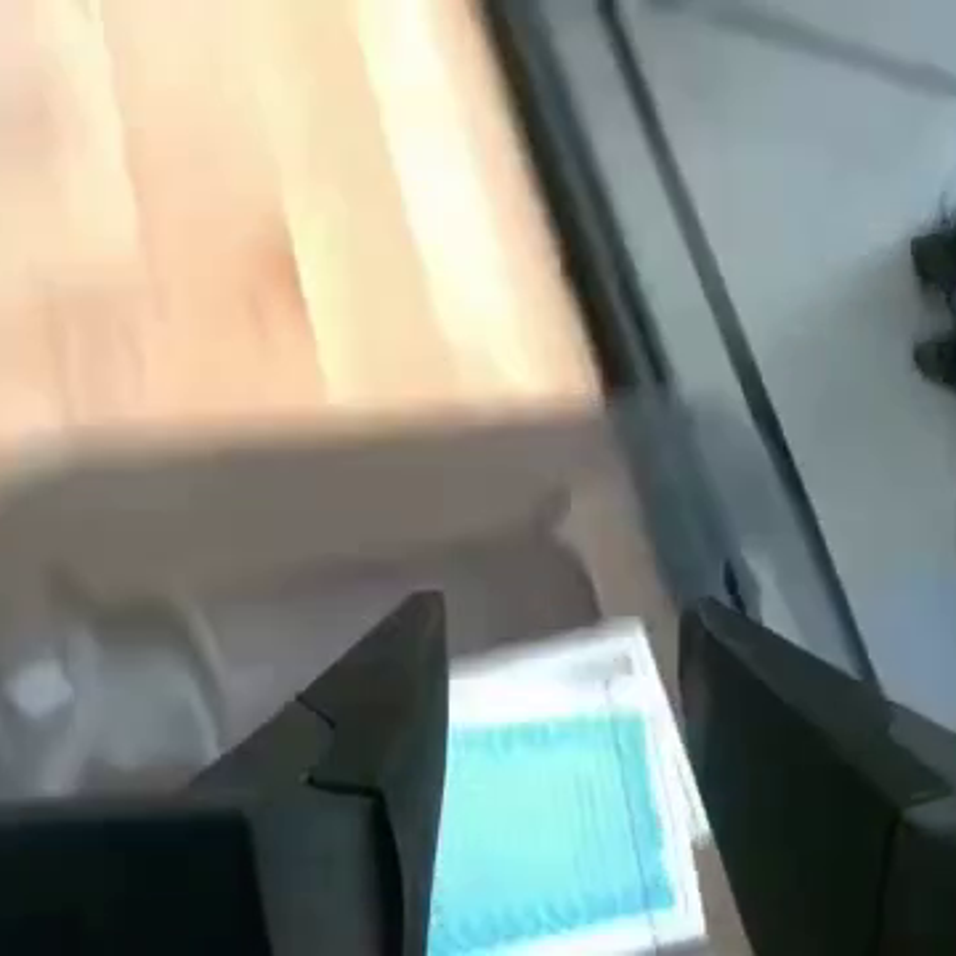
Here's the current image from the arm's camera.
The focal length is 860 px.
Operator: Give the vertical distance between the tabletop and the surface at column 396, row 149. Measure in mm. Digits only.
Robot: 0
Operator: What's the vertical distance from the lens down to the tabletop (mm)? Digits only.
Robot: 230
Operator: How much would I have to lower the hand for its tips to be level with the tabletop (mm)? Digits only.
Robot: 140
